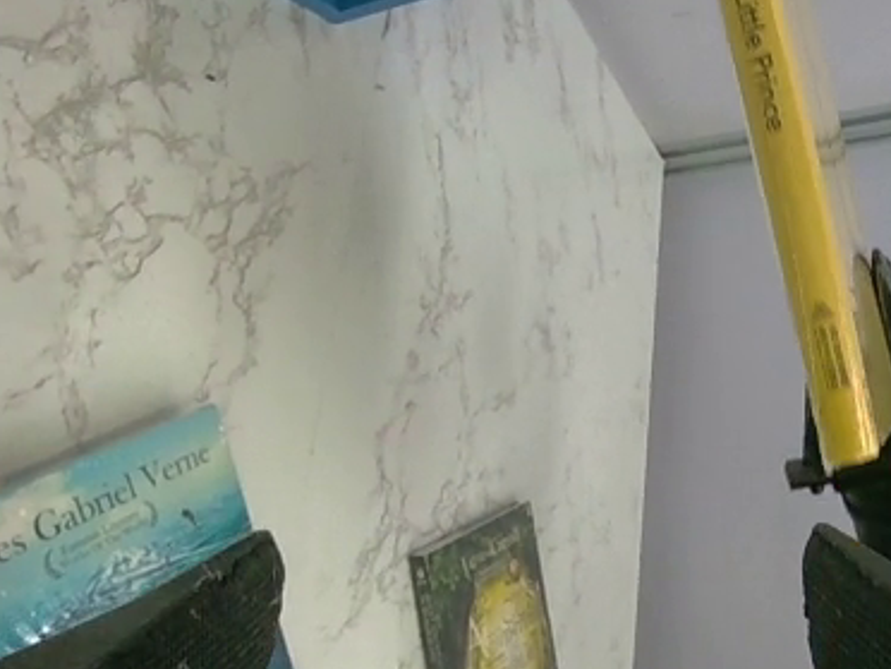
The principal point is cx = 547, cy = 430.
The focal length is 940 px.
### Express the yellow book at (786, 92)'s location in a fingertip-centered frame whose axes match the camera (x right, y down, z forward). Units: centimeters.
[6.3, -10.5, 9.0]

